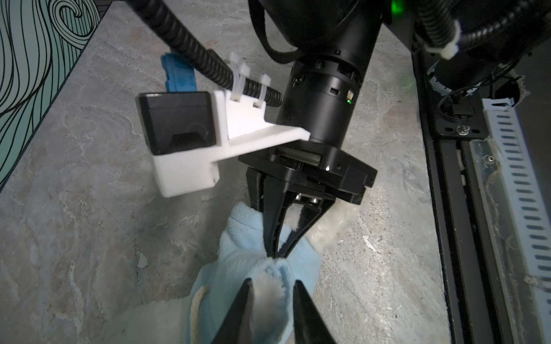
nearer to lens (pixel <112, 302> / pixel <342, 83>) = Pixel <342, 83>.
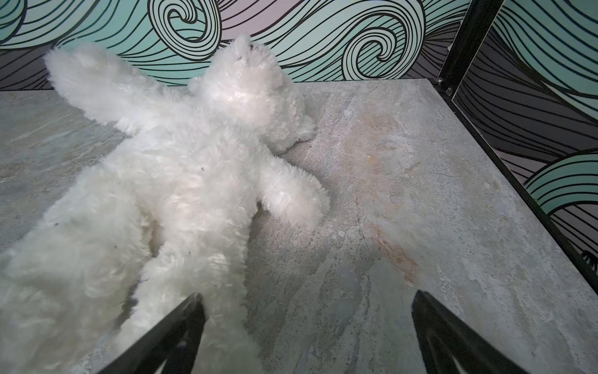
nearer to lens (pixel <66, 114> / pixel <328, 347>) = Pixel <328, 347>.
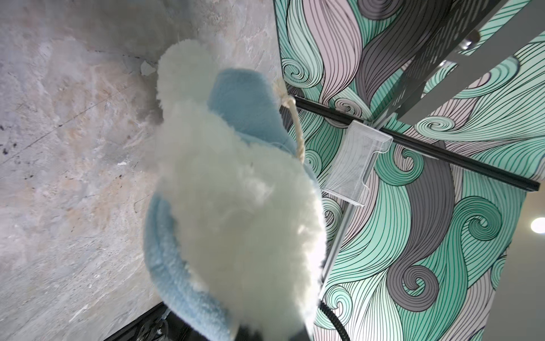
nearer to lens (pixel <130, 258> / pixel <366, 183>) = Pixel <130, 258>.
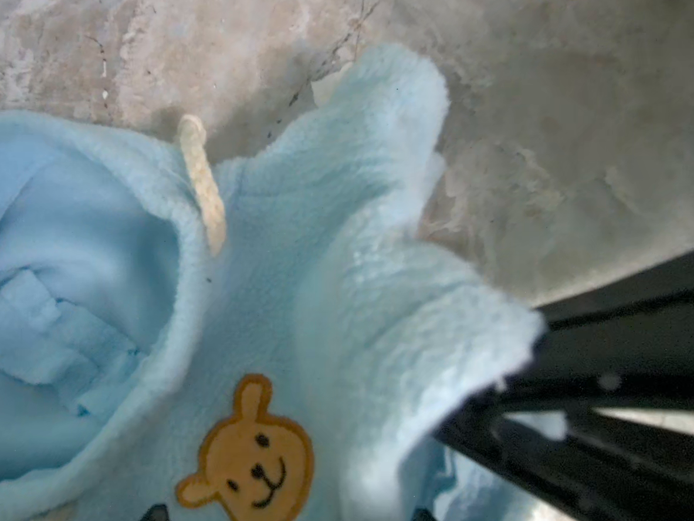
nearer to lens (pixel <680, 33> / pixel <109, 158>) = Pixel <109, 158>.
